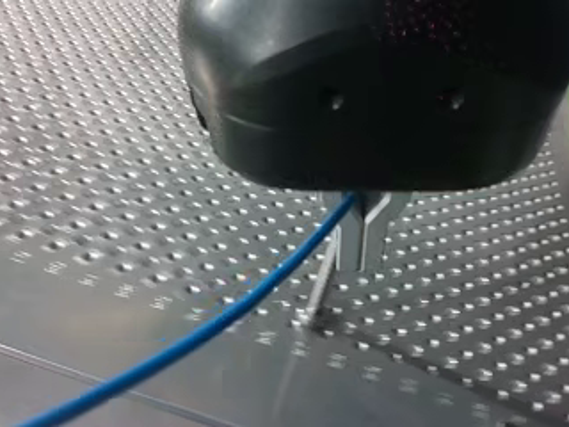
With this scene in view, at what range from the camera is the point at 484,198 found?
17.32 inches

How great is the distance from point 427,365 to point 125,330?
6.33 inches

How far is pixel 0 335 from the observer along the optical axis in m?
0.261

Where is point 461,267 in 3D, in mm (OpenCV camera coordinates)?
(121, 37, 363)

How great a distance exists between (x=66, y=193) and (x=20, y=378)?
0.448 ft

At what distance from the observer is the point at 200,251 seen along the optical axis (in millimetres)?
332

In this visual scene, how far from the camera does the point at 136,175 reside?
38.0 centimetres

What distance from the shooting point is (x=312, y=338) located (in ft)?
0.956

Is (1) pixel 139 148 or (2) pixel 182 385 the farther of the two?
(1) pixel 139 148

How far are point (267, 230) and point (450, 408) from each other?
0.515 ft

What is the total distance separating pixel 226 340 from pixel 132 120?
226mm

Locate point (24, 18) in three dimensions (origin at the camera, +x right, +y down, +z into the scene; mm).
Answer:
(-246, -185, 538)

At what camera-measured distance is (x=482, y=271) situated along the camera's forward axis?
0.364 m

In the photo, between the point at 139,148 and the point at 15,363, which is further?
the point at 139,148

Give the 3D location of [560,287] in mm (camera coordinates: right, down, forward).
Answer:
(194, 52, 368)

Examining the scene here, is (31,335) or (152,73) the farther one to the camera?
(152,73)

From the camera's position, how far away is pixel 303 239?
356mm

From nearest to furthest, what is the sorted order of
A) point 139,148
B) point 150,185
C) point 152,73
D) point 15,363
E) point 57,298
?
point 15,363 < point 57,298 < point 150,185 < point 139,148 < point 152,73

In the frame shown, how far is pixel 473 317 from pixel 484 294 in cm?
2.6

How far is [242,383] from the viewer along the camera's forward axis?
0.859 ft

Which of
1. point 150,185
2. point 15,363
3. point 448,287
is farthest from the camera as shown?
point 150,185

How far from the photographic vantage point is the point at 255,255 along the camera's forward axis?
13.22 inches

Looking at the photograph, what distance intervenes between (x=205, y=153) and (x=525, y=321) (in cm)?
25.5
